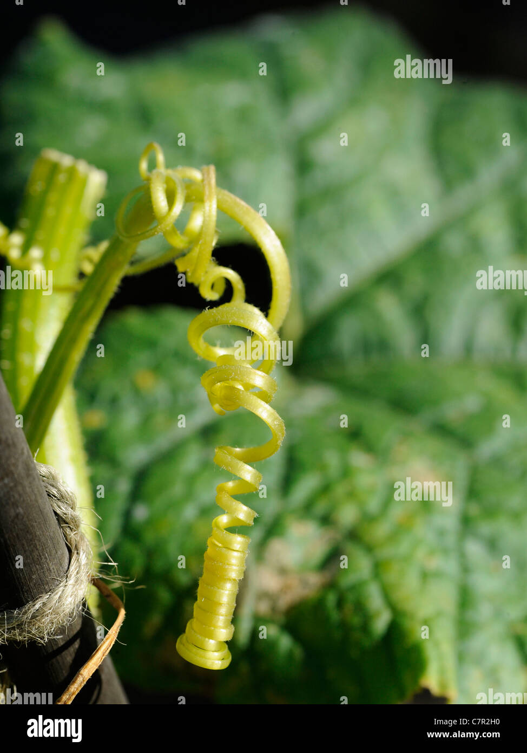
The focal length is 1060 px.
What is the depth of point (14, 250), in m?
0.184
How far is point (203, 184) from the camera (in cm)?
15.2
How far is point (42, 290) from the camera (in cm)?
18.8
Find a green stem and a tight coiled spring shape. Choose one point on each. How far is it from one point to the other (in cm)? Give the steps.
Green stem: pixel (73, 339), depth: about 16.0 cm
Tight coiled spring shape: pixel (225, 369), depth: about 14.8 cm
Gap in the image plane: about 2.4 cm
Depth gap = 16.0 - 14.8 = 1.2 cm
Total distance = sqrt(gap in the image plane^2 + depth gap^2) = sqrt(2.4^2 + 1.2^2) = 2.7 cm
